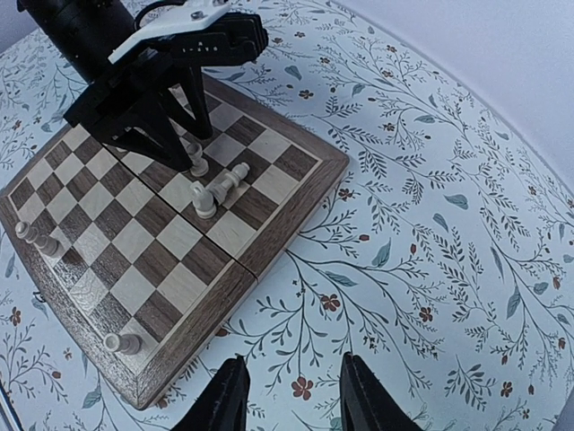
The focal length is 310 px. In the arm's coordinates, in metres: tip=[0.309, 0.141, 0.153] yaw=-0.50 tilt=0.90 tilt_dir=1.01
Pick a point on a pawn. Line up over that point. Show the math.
Pawn: pixel (128, 345)
Where the gripper would land: (278, 360)
Offset right in the image ≈ -0.110 m
Offset up in the image ≈ 0.005 m
Image right, in the arm's axes = (cos(yaw), sin(yaw)) = (cos(-0.50), sin(-0.50)) = (0.878, -0.479)
Image up, in the arm's axes = (-sin(yaw), cos(yaw)) = (0.479, 0.878)
Move = offset right × image right + offset up × image up = -0.110 × (0.878, -0.479) + 0.005 × (0.479, 0.878) = (-0.094, 0.057) m
Target = tip + move = (0.309, 0.141) + (-0.094, 0.057) = (0.215, 0.198) m
Length of the move = √((-0.094)² + 0.057²) = 0.110 m
Lined up already (within 0.02 m)? 0.110 ≥ 0.02, so no
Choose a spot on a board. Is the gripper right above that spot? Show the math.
Board: pixel (152, 271)
Where the gripper would land: (278, 360)
Offset right in the image ≈ -0.100 m
Offset up in the image ≈ 0.065 m
Image right, in the arm's axes = (cos(yaw), sin(yaw)) = (cos(-0.50), sin(-0.50)) = (0.878, -0.479)
Image up, in the arm's axes = (-sin(yaw), cos(yaw)) = (0.479, 0.878)
Move = offset right × image right + offset up × image up = -0.100 × (0.878, -0.479) + 0.065 × (0.479, 0.878) = (-0.057, 0.105) m
Target = tip + move = (0.309, 0.141) + (-0.057, 0.105) = (0.252, 0.246) m
Length of the move = √((-0.057)² + 0.105²) = 0.119 m
Lined up (within 0.02 m)? 0.119 ≥ 0.02, so no
